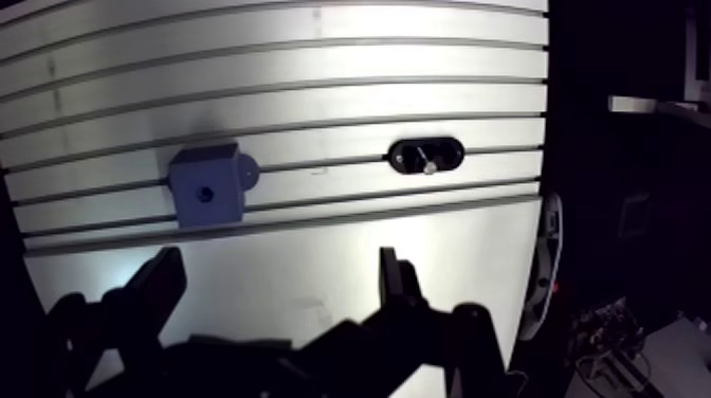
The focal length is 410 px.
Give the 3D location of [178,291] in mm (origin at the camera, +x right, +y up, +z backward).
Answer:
(-75, -35, -161)

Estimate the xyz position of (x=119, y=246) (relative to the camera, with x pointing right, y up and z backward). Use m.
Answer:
(-0.314, -0.049, -0.482)

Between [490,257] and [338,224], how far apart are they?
24.7cm

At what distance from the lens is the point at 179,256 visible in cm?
16.5

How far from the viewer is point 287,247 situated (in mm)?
530

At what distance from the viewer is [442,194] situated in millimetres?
555

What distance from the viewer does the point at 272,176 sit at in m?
0.501

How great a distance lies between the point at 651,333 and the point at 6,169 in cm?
351.4

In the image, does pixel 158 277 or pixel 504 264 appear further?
pixel 504 264

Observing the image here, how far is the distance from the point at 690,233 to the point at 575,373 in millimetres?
1348

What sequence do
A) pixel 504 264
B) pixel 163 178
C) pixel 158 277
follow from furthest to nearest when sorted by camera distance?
pixel 504 264 → pixel 163 178 → pixel 158 277

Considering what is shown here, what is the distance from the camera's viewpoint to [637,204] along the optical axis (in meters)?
1.906

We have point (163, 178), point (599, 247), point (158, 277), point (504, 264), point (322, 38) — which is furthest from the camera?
point (599, 247)

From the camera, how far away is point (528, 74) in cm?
51.1

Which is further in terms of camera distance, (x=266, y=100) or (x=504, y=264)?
(x=504, y=264)

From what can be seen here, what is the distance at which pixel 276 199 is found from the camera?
0.512m

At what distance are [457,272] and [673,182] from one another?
2.292 meters

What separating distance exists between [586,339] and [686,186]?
122.3 cm

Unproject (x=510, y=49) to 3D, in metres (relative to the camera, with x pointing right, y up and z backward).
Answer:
(0.217, 0.219, -0.493)

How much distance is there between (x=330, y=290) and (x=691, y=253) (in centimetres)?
309.1

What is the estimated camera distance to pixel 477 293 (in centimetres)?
61.9

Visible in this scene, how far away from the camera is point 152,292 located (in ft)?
0.456
